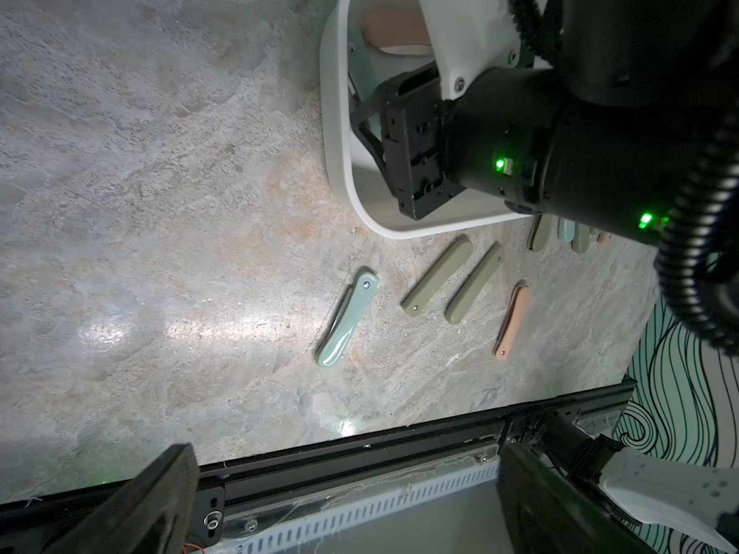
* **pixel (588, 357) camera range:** 57 cm
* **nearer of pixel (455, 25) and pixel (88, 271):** Pixel (455, 25)
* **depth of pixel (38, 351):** 19 cm
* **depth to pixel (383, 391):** 35 cm
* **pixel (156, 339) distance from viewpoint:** 22 cm
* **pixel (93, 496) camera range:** 22 cm
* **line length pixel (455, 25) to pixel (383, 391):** 31 cm
